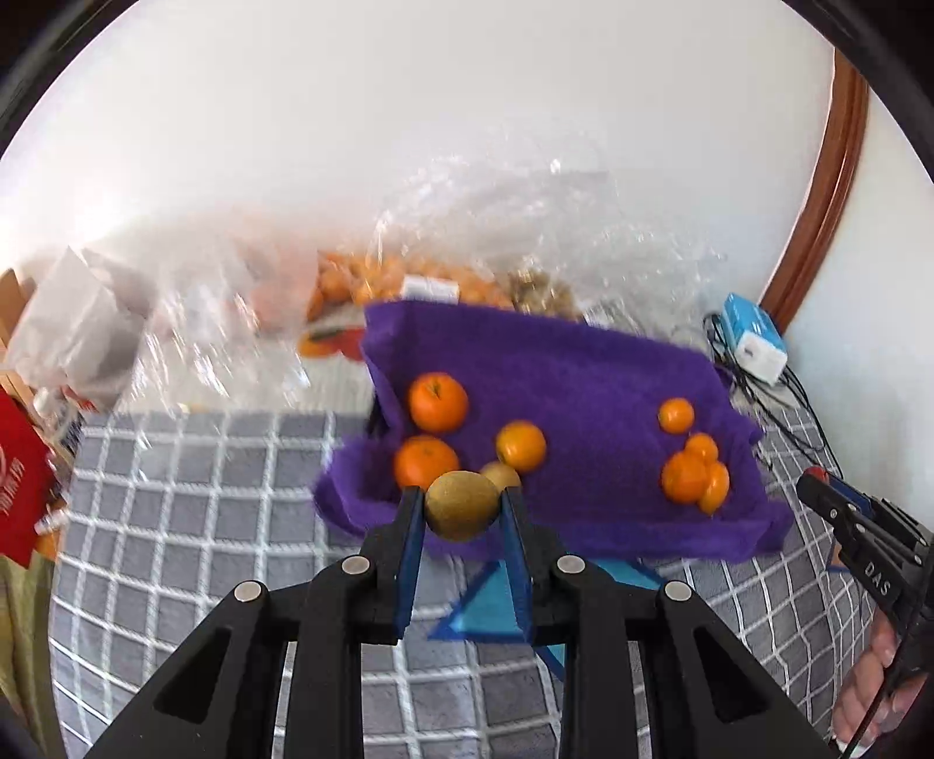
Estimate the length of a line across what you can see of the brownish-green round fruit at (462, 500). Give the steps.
Actual size ~ 2.5 cm
Opposite edges: (462, 471), (462, 542)
Apparent size = 542 - 471 = 71 px
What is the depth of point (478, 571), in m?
0.204
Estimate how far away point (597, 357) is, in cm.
33.3
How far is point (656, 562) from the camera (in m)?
0.215
